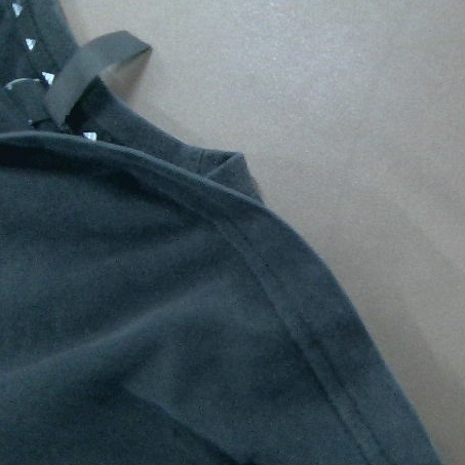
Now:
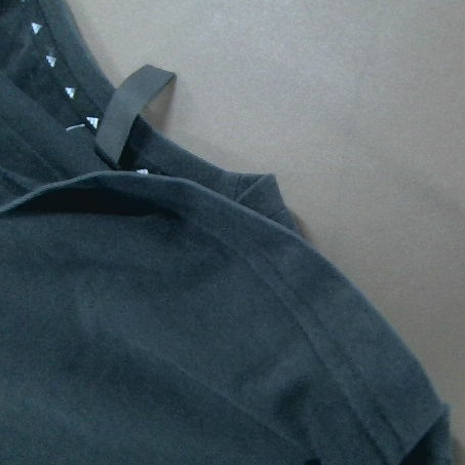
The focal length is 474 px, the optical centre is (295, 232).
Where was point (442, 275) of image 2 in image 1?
[433, 294]
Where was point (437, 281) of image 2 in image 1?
[427, 301]
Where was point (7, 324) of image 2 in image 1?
out of view
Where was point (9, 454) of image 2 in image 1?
out of view
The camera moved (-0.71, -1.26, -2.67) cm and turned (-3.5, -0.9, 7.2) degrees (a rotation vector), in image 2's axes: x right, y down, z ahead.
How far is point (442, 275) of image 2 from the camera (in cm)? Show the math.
Match in image 1: (433, 294)
Lens distortion: small
With the camera's turn undone = (433, 294) rotated by (3.5, 0.9, -7.2) degrees = (445, 247)
Disparity in y = 247 - 275 = -28 px
Pixels from centre = 247 - 232 = 15 px
Depth = (focal length × move down - pixels from centre × move ahead) / disparity = (474 × (-1.26) - 15 × (-2.67)) / (-28) = (-597.24 - (-40.05)) / (-28) = -557.19 / (-28) = 19.9 cm
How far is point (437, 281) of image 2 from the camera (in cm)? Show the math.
Match in image 1: (427, 301)
Lens distortion: small
With the camera's turn undone = (427, 301) rotated by (3.5, 0.9, -7.2) degrees = (440, 255)
Disparity in y = 255 - 281 = -26 px
Pixels from centre = 255 - 232 = 23 px
Depth = (focal length × move down - pixels from centre × move ahead) / disparity = (474 × (-1.26) - 23 × (-2.67)) / (-26) = (-597.24 - (-61.41)) / (-26) = -535.83 / (-26) = 20.6 cm
